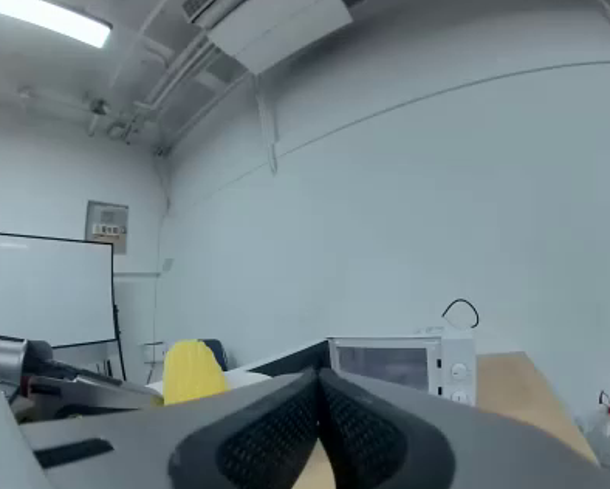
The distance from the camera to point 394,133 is 44.8 in.
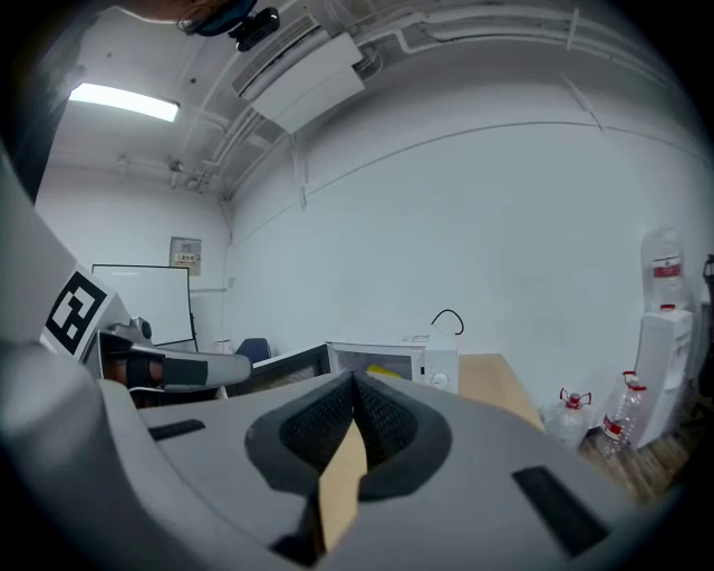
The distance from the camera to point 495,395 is 15.4 in.
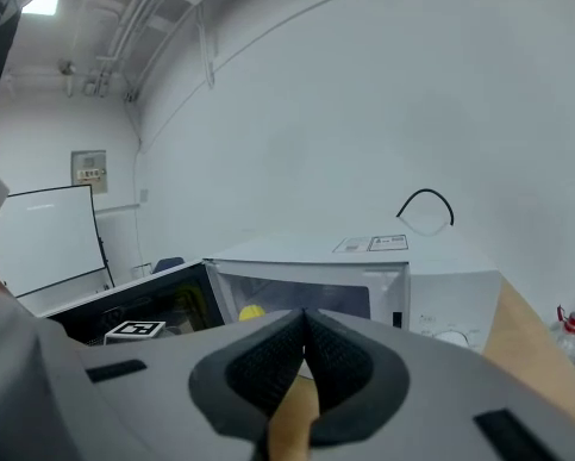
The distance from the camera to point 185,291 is 11.2 in.
